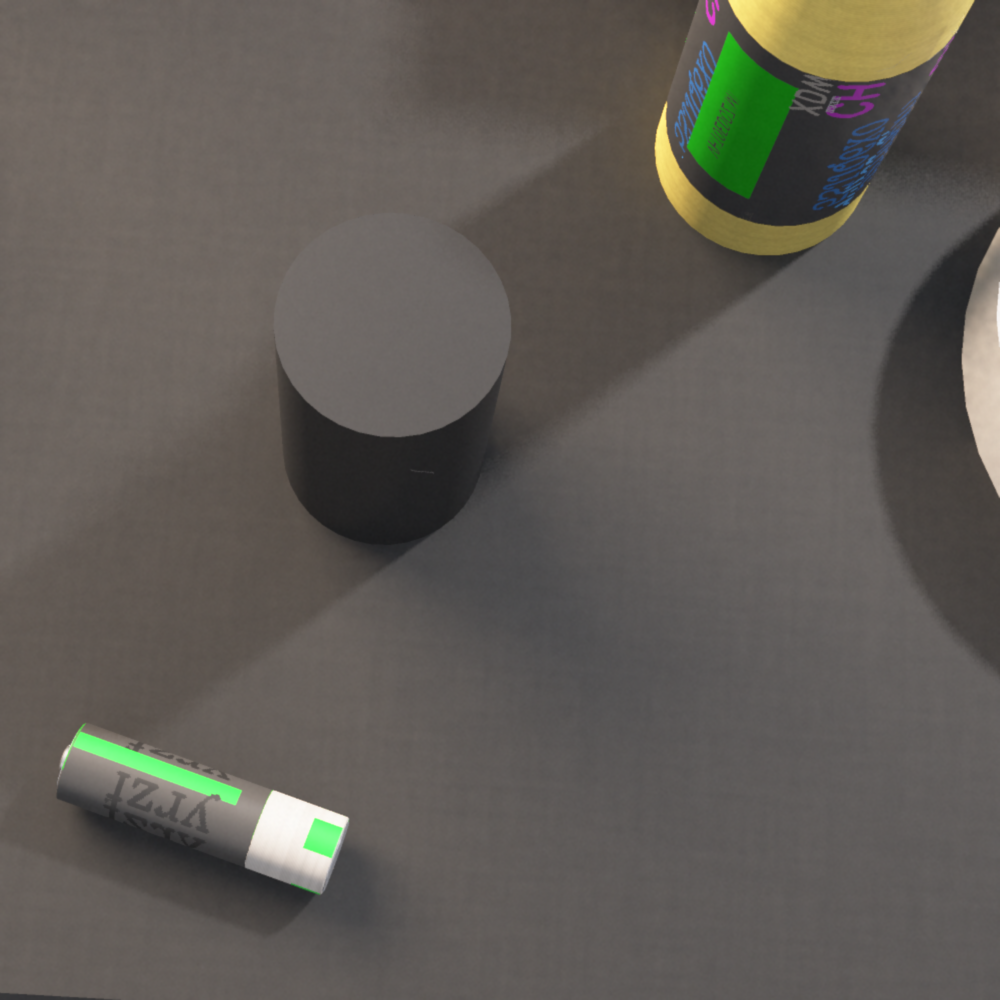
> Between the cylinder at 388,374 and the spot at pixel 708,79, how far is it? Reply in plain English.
The distance from the spot at pixel 708,79 to the cylinder at 388,374 is 85 millimetres.
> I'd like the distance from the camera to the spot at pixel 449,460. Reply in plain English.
Seen from the camera, the spot at pixel 449,460 lies at a depth of 376 millimetres.
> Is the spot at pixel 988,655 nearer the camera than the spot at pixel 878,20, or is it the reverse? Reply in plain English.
Between the spot at pixel 988,655 and the spot at pixel 878,20, the one more in the foreground is the spot at pixel 878,20.
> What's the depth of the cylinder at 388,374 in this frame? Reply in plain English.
From the look of it, the cylinder at 388,374 is 355 millimetres from the camera.
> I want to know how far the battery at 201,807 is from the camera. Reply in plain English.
From where the picture was taken, the battery at 201,807 is about 389 millimetres away.
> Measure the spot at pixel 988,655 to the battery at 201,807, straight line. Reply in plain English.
Measured point to point, the spot at pixel 988,655 and the battery at 201,807 are 149 millimetres apart.
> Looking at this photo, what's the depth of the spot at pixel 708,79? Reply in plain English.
The distance between the camera and the spot at pixel 708,79 comes out to 392 millimetres.
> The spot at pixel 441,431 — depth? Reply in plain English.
From where the picture was taken, the spot at pixel 441,431 is about 356 millimetres away.
